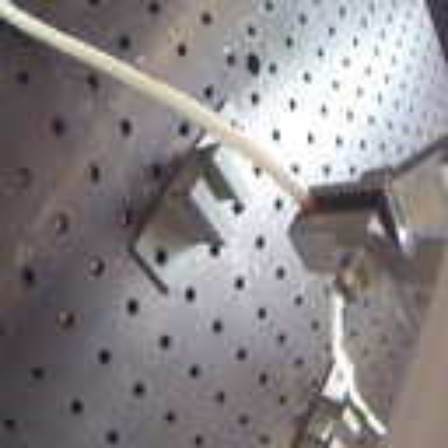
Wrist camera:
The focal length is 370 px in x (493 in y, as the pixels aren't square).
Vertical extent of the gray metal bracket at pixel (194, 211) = 3.0 centimeters.
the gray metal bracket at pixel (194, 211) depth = 18.0 centimeters.
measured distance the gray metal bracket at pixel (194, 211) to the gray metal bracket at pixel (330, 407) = 16.5 centimeters.
